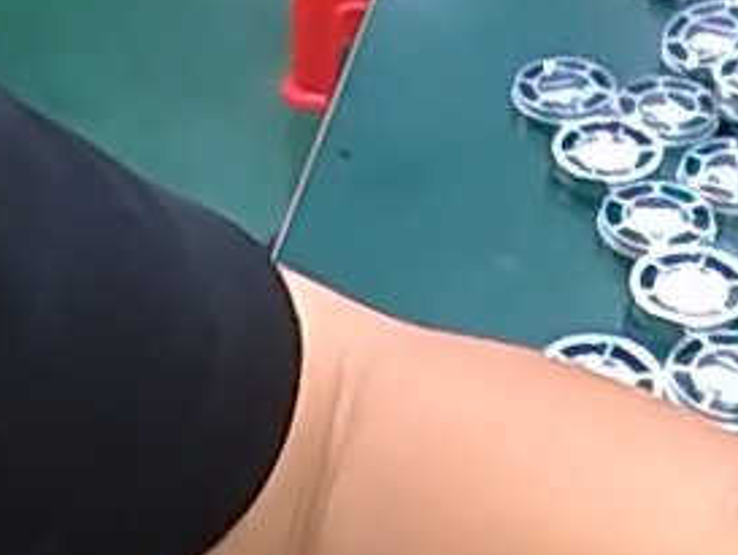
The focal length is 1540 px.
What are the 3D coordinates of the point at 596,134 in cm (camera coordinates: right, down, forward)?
(8.3, -5.2, 55.5)

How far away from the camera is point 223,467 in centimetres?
31.1

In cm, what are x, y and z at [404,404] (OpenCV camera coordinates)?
(0.8, 2.7, 33.1)

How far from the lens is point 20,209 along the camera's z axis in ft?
0.933

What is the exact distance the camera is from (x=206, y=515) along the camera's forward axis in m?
0.307

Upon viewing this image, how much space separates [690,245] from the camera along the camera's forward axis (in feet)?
1.673

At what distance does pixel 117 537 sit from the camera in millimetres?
300

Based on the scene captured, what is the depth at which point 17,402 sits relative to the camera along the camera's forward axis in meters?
0.276

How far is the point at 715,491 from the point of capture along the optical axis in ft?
0.929

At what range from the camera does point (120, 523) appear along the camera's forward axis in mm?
296

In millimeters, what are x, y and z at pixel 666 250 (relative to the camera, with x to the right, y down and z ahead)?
(99, -9, 510)

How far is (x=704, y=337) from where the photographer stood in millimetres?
481
